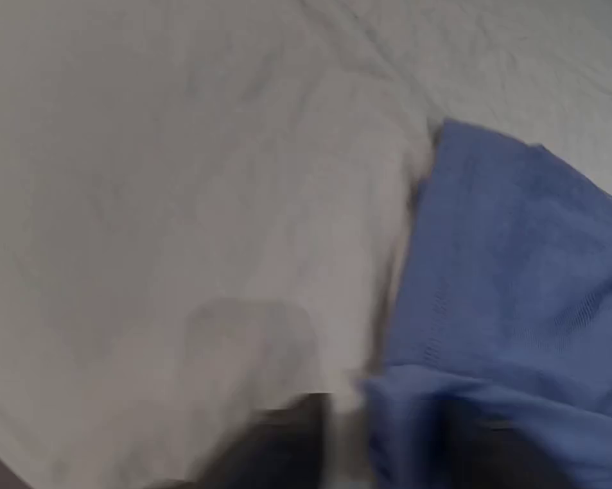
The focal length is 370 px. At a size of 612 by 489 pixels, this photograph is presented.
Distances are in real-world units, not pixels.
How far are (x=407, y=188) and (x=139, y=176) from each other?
13.7 centimetres

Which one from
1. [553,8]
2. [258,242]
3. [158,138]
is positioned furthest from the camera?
[553,8]

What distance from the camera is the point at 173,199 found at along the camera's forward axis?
0.558 feet

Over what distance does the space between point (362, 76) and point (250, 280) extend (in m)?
0.150

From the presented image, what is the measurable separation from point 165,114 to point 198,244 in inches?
3.34

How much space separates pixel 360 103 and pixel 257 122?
0.206 ft

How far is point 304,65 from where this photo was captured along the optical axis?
21.9 centimetres

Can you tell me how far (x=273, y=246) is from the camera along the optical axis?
163 millimetres

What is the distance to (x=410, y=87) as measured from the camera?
0.219m

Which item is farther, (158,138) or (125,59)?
(125,59)

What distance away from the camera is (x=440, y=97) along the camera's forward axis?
0.217 metres

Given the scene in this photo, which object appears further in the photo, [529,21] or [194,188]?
[529,21]

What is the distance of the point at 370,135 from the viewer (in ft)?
0.645

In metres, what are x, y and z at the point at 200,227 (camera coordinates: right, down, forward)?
(-0.049, -0.008, 0.165)

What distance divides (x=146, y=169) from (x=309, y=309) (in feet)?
0.354

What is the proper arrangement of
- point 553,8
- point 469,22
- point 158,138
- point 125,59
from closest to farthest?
point 158,138 < point 125,59 < point 469,22 < point 553,8

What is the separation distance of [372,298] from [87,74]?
227 mm

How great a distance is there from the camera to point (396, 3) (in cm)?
27.1

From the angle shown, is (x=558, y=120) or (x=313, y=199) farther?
(x=558, y=120)

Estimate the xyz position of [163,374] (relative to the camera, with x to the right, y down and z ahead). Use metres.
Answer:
(-0.058, 0.050, 0.134)

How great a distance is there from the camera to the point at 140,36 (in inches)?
8.78

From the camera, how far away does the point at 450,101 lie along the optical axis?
8.53 inches

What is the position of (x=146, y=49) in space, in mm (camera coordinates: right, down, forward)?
(-116, -129, 217)
